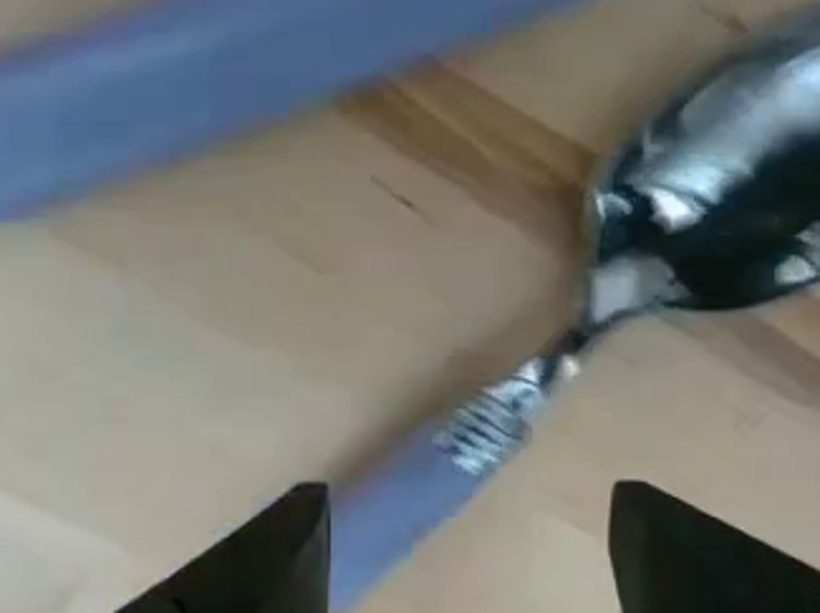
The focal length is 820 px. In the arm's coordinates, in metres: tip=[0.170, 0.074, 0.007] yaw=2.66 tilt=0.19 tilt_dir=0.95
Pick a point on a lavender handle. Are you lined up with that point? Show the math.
Lavender handle: pixel (417, 503)
Going straight down, the gripper lands at: (478, 442)
Gap right in the image ~ -0.009 m
Gap up in the image ~ -0.011 m
Image right, in the arm's axes = (cos(yaw), sin(yaw)) = (cos(2.66), sin(2.66)) = (-0.886, 0.463)
Image up, in the arm's axes = (-sin(yaw), cos(yaw)) = (-0.463, -0.886)
Move = gap right * image right + gap up * image up = -0.009 * (-0.886, 0.463) + (-0.011) * (-0.463, -0.886) = (0.013, 0.006) m
New position = tip + move = (0.170, 0.074) + (0.013, 0.006) = (0.183, 0.080) m
Distance to move = sqrt(0.013**2 + 0.006**2) = 0.014 m
Lined up (within 0.02 m)? 0.014 < 0.02, so yes
